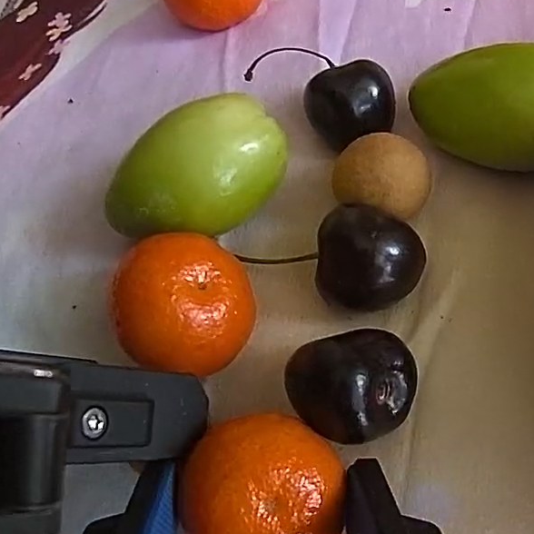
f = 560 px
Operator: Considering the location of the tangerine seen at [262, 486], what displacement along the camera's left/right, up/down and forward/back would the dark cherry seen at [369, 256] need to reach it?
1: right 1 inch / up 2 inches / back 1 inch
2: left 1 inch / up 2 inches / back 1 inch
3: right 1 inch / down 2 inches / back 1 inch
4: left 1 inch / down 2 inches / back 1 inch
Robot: 4
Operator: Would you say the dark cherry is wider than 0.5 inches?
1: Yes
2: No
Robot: 1
